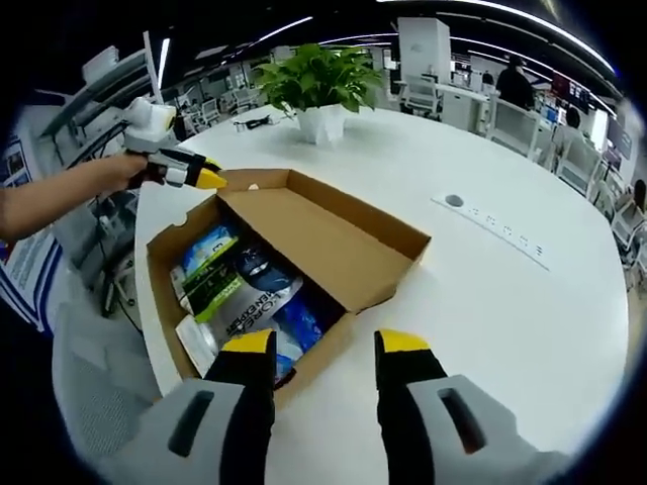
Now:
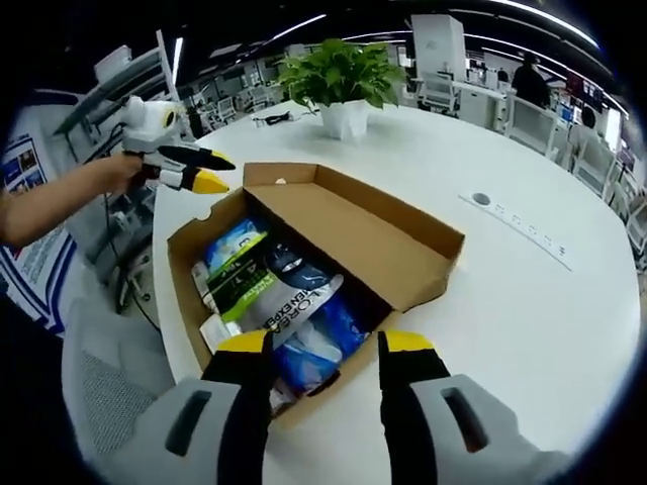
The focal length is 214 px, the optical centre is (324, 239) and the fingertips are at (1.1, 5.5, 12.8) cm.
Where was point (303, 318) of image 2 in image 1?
[265, 318]
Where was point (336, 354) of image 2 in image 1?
[297, 352]
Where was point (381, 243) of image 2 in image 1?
[344, 246]
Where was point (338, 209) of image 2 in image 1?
[306, 214]
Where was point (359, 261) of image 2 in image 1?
[320, 264]
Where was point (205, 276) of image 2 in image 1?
[182, 279]
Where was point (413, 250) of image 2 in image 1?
[377, 252]
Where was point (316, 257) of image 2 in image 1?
[279, 261]
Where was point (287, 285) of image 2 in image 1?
[253, 288]
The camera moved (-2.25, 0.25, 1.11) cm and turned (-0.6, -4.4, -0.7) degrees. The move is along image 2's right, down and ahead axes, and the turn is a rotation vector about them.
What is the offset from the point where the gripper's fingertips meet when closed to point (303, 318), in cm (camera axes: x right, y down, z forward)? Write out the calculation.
Same point in image 1: (265, 318)
Lens distortion: too large to triangulate
Estimated depth ≈ 17.8 cm
Right of the camera ≈ -1.9 cm
Down from the camera ≈ 7.0 cm
Offset = (right, down, depth) - fingertips = (-1.9, 7.0, 17.8) - (1.1, 5.5, 12.8) = (-3.0, 1.5, 5.0) cm
Between the fingers? no
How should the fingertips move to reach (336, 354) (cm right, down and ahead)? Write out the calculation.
Same point in image 1: (297, 352)
Lens distortion: too large to triangulate
Estimated depth ≈ 16.4 cm
Right of the camera ≈ 1.0 cm
Down from the camera ≈ 9.9 cm
Offset = (right, down, depth) - fingertips = (1.0, 9.9, 16.4) - (1.1, 5.5, 12.8) = (-0.1, 4.4, 3.6) cm
Between the fingers? no
